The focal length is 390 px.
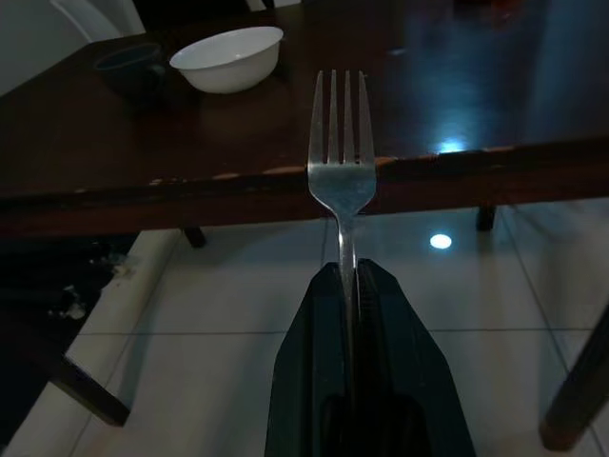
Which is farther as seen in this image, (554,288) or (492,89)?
(554,288)

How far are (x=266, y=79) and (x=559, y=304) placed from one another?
83.8 cm

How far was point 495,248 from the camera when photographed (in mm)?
1050

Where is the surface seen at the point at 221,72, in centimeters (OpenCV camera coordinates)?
(-9.2, -16.7, 42.5)

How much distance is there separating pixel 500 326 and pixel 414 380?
938mm

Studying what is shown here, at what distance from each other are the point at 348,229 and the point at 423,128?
229 millimetres

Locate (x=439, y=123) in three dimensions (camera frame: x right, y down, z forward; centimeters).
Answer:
(11.1, -8.3, 31.6)

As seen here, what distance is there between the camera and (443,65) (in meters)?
0.402

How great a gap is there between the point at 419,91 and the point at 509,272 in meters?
0.779

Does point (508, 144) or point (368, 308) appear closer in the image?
point (368, 308)

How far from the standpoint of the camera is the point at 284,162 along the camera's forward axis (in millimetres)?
321

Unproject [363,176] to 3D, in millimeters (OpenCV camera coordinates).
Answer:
(19, -15, 121)

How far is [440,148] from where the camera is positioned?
0.946ft

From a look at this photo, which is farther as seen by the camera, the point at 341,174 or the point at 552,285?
the point at 552,285

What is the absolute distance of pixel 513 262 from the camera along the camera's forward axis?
3.280 ft

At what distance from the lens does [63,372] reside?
2.637 feet

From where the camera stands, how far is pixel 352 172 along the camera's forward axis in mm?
122

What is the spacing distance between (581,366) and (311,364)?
2.062ft

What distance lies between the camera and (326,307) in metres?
0.082

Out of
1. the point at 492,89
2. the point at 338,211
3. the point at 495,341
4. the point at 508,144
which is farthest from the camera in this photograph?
the point at 495,341

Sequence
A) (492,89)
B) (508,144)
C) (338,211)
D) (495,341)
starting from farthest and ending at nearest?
(495,341)
(492,89)
(508,144)
(338,211)

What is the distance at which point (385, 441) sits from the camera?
6.6 centimetres

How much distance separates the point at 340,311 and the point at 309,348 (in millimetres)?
11
